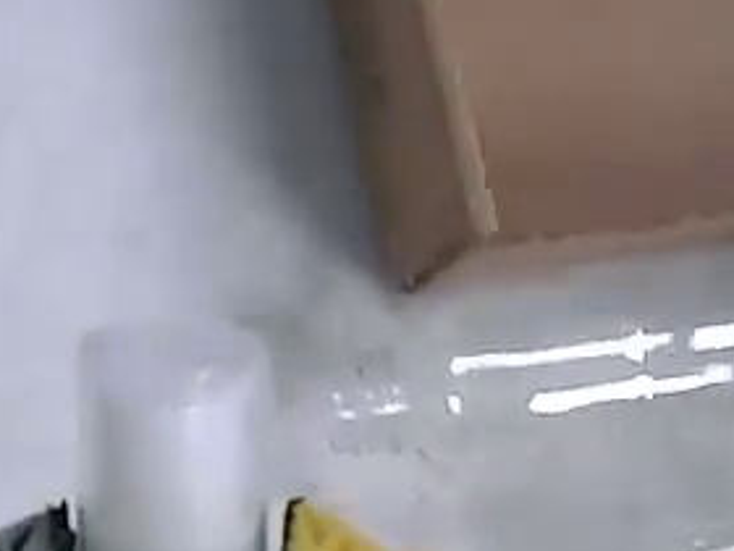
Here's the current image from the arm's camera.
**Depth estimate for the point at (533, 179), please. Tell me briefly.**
Roughly 26.3cm.

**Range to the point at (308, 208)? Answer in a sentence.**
I'd say 25.1cm.

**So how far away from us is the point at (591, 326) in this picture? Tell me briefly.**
Somewhere near 26.0cm.

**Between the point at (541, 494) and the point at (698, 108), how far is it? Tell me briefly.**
Estimated: 9.1cm.

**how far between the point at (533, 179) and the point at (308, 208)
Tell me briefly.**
roughly 4.9cm

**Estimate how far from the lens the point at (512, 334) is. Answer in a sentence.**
I'd say 25.6cm.

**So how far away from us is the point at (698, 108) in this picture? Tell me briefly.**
Maybe 27.3cm.

